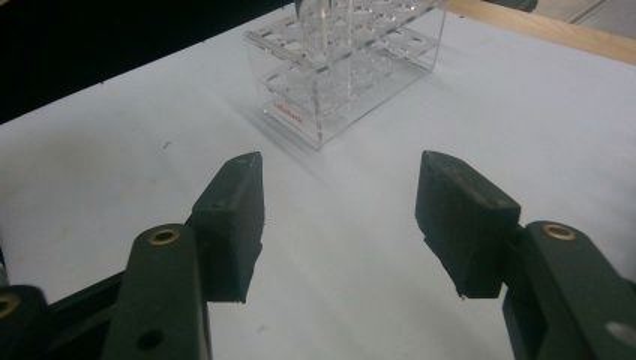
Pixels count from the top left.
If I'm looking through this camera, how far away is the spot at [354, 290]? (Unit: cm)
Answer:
Approx. 18.6cm
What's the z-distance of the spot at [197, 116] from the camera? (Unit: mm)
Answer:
Approx. 304mm
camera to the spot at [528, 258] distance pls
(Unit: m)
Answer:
Approx. 0.068m
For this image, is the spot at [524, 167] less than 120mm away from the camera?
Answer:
No
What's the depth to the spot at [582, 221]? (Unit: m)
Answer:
Approx. 0.202m
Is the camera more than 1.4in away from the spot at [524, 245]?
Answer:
Yes
